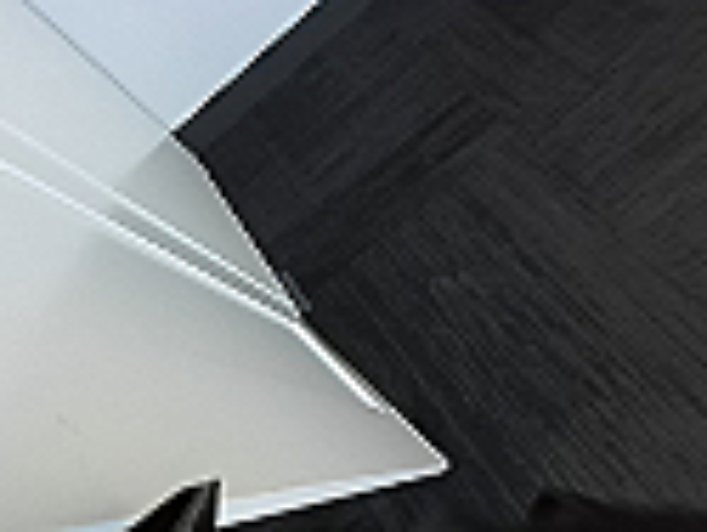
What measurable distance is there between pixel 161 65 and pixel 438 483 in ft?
3.410

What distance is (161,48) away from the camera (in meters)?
1.070

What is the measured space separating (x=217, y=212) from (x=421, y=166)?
44.0 cm

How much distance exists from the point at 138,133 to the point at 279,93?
1.500 feet

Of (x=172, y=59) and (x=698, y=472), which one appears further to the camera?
(x=172, y=59)

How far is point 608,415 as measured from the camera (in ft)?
2.644

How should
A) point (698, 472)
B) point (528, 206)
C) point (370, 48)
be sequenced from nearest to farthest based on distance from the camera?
point (698, 472) → point (528, 206) → point (370, 48)

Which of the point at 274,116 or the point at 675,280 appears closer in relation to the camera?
the point at 675,280

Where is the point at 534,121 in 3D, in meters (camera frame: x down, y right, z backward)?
(-0.285, 0.353, -1.027)

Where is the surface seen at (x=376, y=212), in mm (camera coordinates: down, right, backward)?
(-114, 45, -1060)

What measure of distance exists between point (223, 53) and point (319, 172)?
0.374m

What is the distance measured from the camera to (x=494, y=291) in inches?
36.46

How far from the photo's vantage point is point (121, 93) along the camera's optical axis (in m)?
1.057

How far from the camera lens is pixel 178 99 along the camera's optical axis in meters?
1.164

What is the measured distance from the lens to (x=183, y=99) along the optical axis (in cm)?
117.2

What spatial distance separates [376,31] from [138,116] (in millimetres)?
620

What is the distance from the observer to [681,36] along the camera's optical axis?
100.1 cm

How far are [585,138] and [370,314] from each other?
518 millimetres

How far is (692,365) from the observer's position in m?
0.801

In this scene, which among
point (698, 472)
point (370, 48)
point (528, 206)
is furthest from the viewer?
point (370, 48)

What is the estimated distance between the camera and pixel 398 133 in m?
1.116

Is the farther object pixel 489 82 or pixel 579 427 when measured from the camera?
pixel 489 82

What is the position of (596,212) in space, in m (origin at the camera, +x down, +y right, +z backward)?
(-0.094, 0.423, -0.927)
